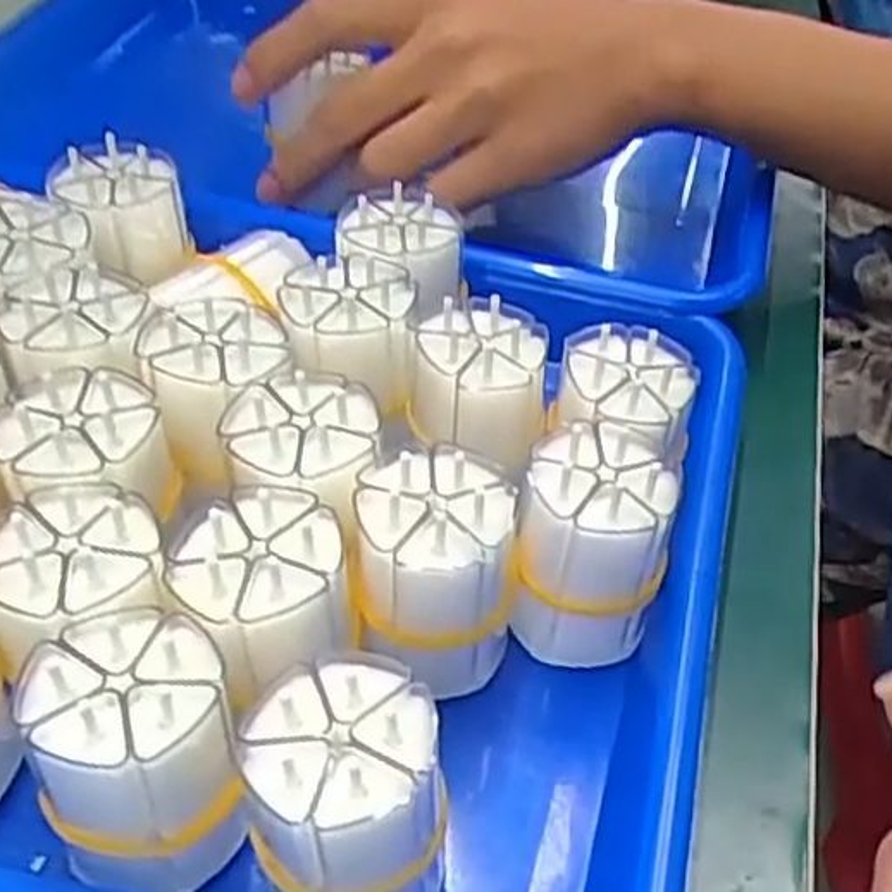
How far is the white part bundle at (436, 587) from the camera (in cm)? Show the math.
Endpoints: (445, 446), (436, 699)
Real size ≈ 6.2 cm
Apparent size = √((445 − 436)² + (699 − 446)²) = 253 px
Focal length ≈ 1160 px
Distance = focal length × real size / apparent size = 1160 × 6.2 / 253 = 28.4 cm
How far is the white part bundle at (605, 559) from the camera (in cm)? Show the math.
Endpoints: (615, 425), (570, 668)
Real size ≈ 6.4 cm
Apparent size = √((615 − 570)² + (668 − 425)²) = 247 px
Distance = focal length × real size / apparent size = 1160 × 6.4 / 247 = 30.1 cm
